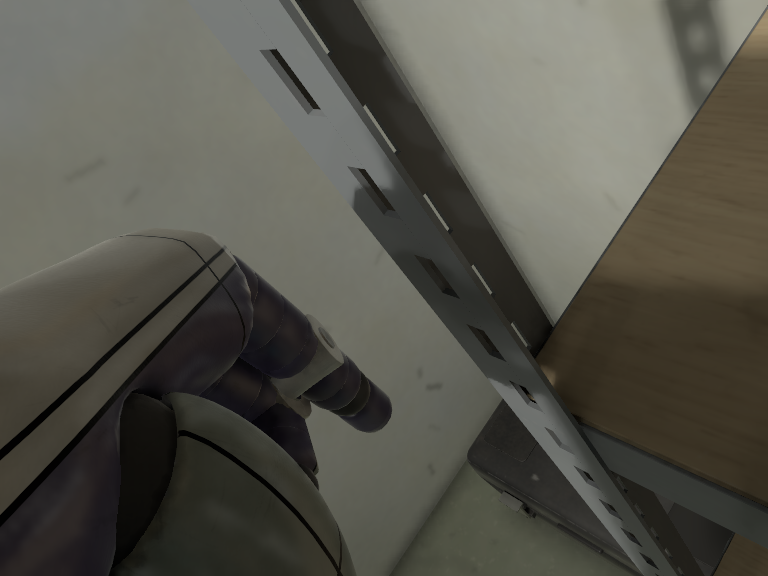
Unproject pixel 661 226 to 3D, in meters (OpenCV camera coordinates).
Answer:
(0.120, -0.026, 0.284)

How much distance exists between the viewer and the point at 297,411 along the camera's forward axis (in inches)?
6.48

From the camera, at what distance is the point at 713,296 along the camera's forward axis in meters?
0.251

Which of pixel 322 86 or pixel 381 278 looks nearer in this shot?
pixel 322 86

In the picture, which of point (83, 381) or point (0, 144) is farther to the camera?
point (0, 144)

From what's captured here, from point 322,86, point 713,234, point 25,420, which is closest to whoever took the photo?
point 25,420

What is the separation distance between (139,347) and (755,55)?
0.334 meters

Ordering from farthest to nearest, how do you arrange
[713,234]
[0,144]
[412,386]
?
[412,386] > [0,144] > [713,234]

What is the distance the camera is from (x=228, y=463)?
0.081 m

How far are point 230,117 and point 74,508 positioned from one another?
73.7 centimetres

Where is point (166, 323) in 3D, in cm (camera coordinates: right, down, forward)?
(-3.1, 0.5, 9.5)

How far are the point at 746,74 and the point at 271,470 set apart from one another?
1.047ft

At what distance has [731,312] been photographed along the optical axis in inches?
9.58

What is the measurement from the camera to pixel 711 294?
252 millimetres

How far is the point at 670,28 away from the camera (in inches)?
22.68

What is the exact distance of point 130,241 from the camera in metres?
0.113

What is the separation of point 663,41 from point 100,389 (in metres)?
0.634

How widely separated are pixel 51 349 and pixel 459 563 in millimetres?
1124

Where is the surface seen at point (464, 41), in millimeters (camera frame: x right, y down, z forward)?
(93, -285, 763)

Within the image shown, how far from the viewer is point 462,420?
116.8cm

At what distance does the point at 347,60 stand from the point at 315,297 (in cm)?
71.7

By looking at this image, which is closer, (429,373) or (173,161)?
(173,161)

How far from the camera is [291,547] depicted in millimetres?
83
